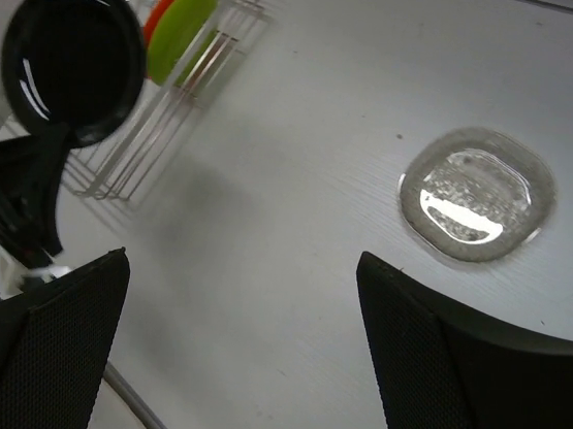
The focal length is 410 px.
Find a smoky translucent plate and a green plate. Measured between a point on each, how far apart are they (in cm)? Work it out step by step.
Smoky translucent plate: pixel (476, 193), depth ≈ 45.4 cm
Green plate: pixel (180, 25), depth ≈ 53.4 cm
Difference across the image ≈ 41.8 cm
Depth difference = 53.4 - 45.4 = 8.0 cm
Total distance = √(difference across the image² + depth difference²) = √(41.8² + 8.0²) = 42.6 cm
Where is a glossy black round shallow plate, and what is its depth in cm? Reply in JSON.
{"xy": [74, 54], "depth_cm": 37.9}
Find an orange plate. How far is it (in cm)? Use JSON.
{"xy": [159, 9], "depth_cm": 51.8}
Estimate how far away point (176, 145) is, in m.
0.64
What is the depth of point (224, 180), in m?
0.59
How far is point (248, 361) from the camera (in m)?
0.51
